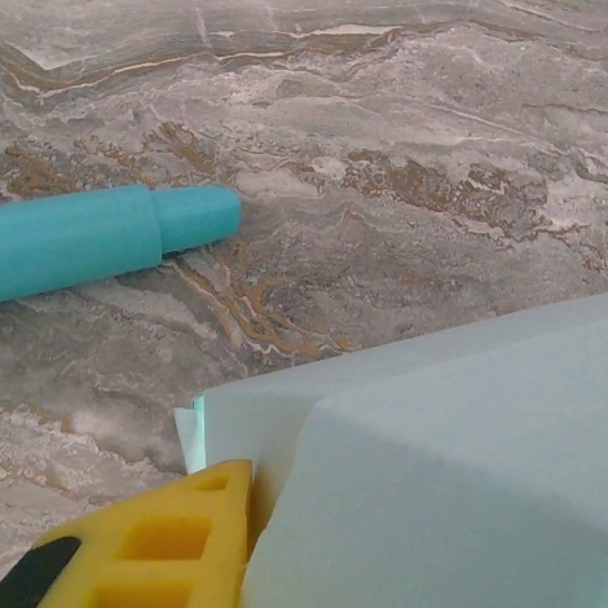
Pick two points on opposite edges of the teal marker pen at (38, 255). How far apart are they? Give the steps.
Actual size ≈ 3.1 cm
Endpoints: (26, 202), (46, 290)
Apparent size = sqrt((46 - 26)^2 + (290 - 202)^2) = 90 px
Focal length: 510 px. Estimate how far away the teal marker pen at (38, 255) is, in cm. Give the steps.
Distance from the camera = focal length * actual size / apparent size = 510 * 3.1 / 90 = 17.6 cm
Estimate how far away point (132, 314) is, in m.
0.199
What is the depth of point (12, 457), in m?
0.173
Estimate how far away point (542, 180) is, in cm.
28.1
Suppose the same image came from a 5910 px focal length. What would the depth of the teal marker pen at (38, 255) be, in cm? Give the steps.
Distance from the camera = focal length * actual size / apparent size = 5910 * 3.1 / 90 = 203.6 cm
